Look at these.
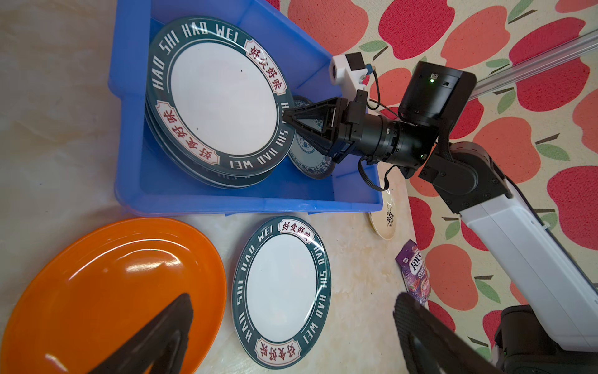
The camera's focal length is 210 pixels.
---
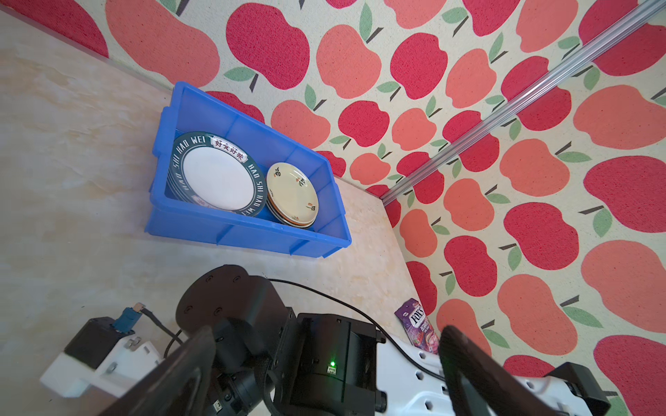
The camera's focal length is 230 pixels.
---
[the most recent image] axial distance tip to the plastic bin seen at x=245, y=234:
26 cm
